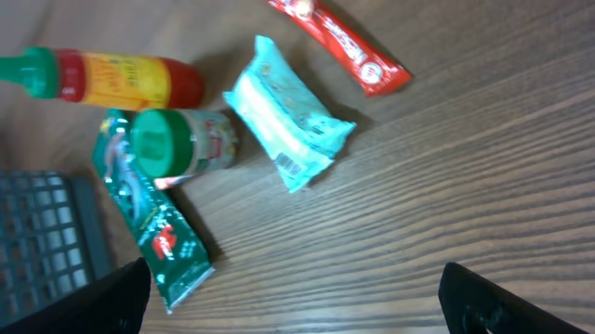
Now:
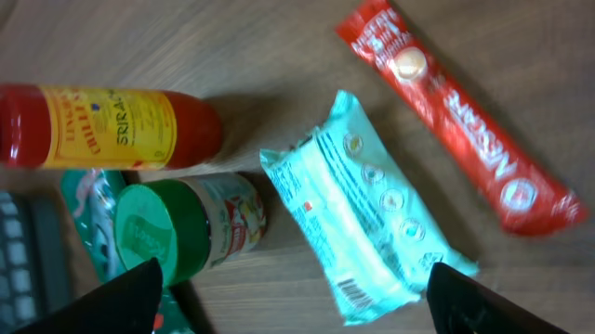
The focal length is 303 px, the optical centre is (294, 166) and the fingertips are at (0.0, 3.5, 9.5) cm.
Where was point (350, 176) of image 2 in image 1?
[266, 87]
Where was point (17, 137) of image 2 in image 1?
[68, 81]
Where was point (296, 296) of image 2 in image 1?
[263, 190]
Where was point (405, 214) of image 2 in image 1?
[300, 103]
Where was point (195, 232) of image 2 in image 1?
[183, 134]
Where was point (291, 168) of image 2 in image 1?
[237, 92]
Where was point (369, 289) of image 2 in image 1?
[293, 157]
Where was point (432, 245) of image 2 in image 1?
[319, 117]
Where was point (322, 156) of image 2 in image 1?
[250, 79]
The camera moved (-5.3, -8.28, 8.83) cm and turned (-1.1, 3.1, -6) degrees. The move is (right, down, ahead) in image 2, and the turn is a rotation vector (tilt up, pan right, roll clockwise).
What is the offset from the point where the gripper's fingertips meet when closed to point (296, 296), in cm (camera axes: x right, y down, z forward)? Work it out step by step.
Same point in image 1: (263, 190)
Lens distortion: small
Corrected for the turn = (263, 190) rotated by (1.1, -3.1, 6) degrees = (244, 180)
Disparity in y = 180 - 296 = -116 px
Pixels from centre = 180 - 166 = 14 px
Depth = (focal length × move down - pixels from centre × move ahead) / disparity = (303 × (-8.28) - 14 × 8.83) / (-116) = (-2508.84 - 123.62) / (-116) = -2632.46 / (-116) = 22.7 cm
Right of the camera = (x - centre x) × depth / focal length = (296 - 294) × 22.7 / 303 = 0.1 cm
Down from the camera = (y - centre y) × depth / focal length = (296 - 166) × 22.7 / 303 = 9.7 cm
From the fingertips = (right, down, depth) - fingertips = (0.1, 9.7, 22.7) - (0.0, 3.5, 9.5) = (0.1, 6.2, 13.2) cm
Between the fingers? no
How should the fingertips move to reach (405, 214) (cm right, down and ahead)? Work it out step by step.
Same point in image 1: (300, 103)
Lens distortion: small
Corrected for the turn = (300, 103) rotated by (1.1, -3.1, 6) degrees = (291, 97)
Disparity in y = 97 - 214 = -117 px
Pixels from centre = 97 - 166 = -69 px
Depth = (focal length × move down - pixels from centre × move ahead) / disparity = (303 × (-8.28) - (-69) × 8.83) / (-117) = (-2508.84 - (-609.27)) / (-117) = -1899.57 / (-117) = 16.2 cm
Right of the camera = (x - centre x) × depth / focal length = (405 - 294) × 16.2 / 303 = 5.9 cm
Down from the camera = (y - centre y) × depth / focal length = (214 - 166) × 16.2 / 303 = 2.6 cm
From the fingertips = (right, down, depth) - fingertips = (5.9, 2.6, 16.2) - (0.0, 3.5, 9.5) = (5.9, -0.9, 6.7) cm
Between the fingers? no
